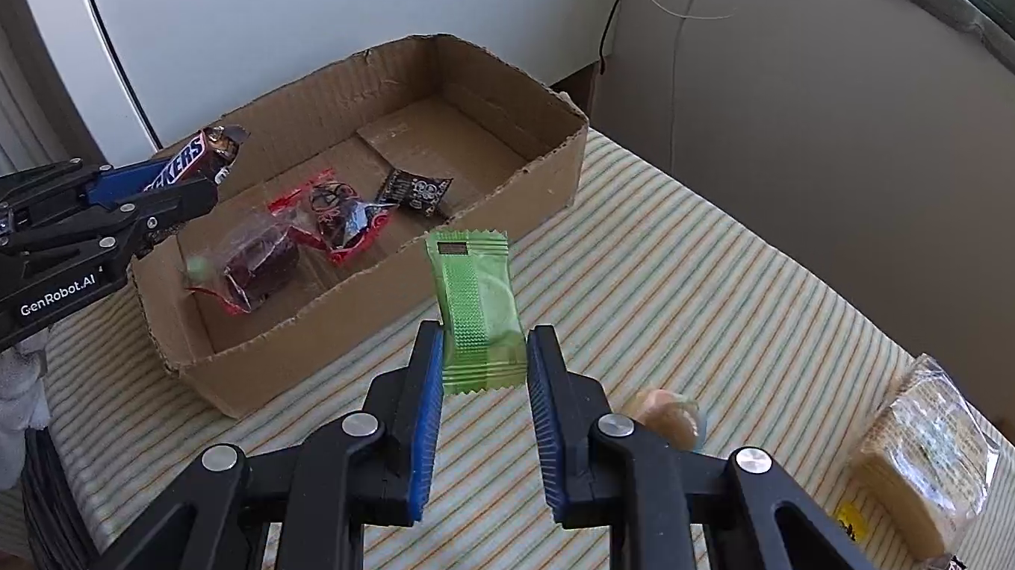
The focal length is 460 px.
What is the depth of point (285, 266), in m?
0.238
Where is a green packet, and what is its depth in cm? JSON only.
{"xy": [484, 334], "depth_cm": 12.4}
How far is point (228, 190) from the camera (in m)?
0.295
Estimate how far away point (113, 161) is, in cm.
25.3
